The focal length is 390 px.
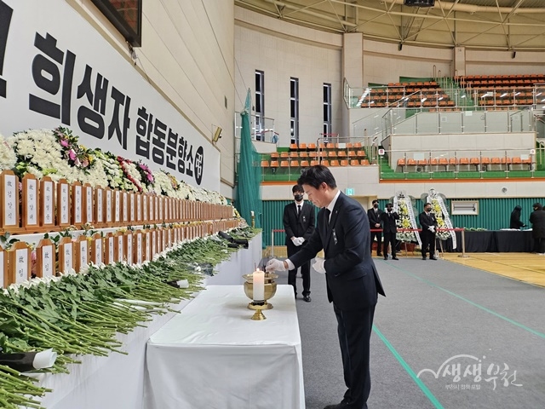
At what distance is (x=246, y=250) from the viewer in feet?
17.3

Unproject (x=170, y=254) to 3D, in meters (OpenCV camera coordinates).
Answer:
(-0.71, 0.35, 2.73)

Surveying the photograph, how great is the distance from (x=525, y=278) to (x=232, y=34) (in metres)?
9.58

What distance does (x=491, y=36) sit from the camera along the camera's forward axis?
19.3m

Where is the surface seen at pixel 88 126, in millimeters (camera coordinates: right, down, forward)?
(-1233, -524, 2641)

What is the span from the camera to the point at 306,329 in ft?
12.0

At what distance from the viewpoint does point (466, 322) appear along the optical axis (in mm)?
3816

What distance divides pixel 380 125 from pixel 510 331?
12141 millimetres

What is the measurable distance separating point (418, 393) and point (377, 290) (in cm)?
78

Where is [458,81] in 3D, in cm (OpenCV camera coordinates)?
(837, -554, 1769)

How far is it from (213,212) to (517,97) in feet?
42.9

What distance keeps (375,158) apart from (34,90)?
1226 centimetres

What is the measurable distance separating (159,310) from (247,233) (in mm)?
4901

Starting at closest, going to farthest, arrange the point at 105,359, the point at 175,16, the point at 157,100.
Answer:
the point at 105,359 → the point at 157,100 → the point at 175,16

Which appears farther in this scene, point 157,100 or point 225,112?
point 225,112

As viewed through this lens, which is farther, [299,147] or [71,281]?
[299,147]

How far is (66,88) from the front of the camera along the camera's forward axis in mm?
2350

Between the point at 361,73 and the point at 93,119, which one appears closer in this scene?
the point at 93,119

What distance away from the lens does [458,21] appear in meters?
18.9

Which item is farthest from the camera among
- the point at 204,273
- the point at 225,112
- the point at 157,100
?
the point at 225,112

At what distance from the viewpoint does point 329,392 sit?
2.35 meters

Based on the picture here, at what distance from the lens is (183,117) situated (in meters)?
5.42

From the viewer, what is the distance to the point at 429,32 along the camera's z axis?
19000mm
